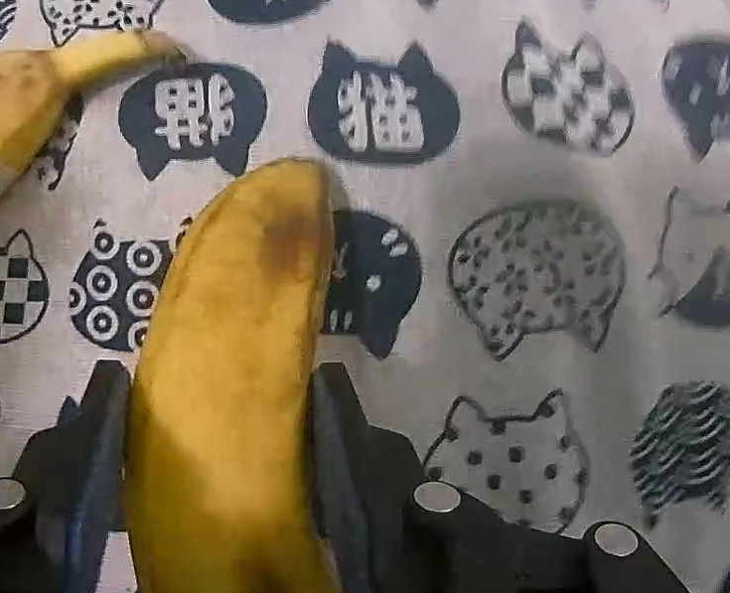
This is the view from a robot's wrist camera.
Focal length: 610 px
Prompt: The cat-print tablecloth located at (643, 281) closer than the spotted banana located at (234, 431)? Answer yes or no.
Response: No

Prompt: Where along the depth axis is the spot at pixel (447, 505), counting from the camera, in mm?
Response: Approximately 84mm

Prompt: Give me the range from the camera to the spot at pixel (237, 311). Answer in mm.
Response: Approximately 116mm

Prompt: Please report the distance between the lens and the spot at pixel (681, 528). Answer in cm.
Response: Approximately 13.4cm

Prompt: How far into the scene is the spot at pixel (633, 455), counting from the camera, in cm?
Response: Approximately 13.8cm

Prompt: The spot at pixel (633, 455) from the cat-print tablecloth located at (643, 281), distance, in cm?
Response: Approximately 4.2cm

